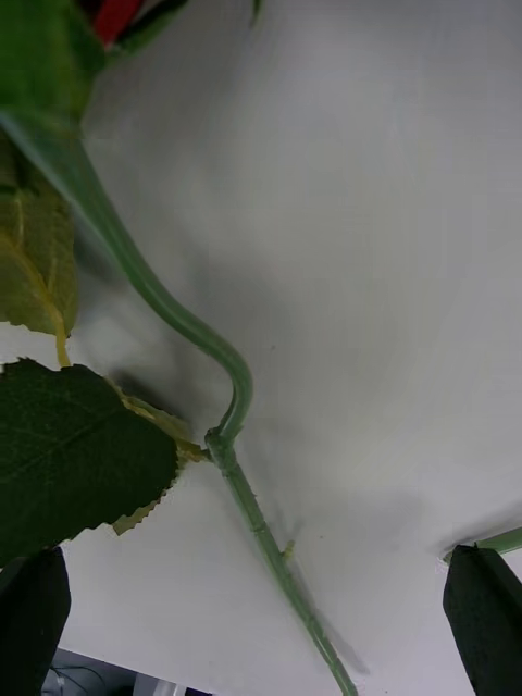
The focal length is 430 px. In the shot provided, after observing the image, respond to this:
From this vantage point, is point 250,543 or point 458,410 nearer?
point 458,410

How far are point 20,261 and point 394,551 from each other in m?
0.147

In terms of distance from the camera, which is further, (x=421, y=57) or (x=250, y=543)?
(x=250, y=543)

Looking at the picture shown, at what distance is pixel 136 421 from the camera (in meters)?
0.083

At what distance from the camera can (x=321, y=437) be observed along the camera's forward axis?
0.123 m

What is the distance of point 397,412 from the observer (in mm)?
118

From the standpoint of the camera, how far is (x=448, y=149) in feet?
0.277

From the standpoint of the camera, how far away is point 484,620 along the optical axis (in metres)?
0.086

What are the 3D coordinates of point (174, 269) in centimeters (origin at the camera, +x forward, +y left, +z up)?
(9.8, 1.9, 1.8)

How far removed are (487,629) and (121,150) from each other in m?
0.122

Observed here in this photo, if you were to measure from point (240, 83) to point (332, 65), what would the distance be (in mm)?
17

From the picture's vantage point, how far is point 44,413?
2.79 inches

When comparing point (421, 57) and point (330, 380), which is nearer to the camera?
point (421, 57)

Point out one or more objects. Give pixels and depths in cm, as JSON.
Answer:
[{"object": "kinked green stem", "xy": [233, 436], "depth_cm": 12.3}, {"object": "big leaf", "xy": [82, 458], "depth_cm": 7.0}]

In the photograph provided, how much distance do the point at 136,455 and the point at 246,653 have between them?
0.163 metres

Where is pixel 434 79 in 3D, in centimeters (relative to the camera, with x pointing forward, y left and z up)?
(7.8, -3.3, 5.0)

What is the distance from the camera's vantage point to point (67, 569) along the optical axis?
15.9cm

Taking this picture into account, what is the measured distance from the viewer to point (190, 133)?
8.4cm
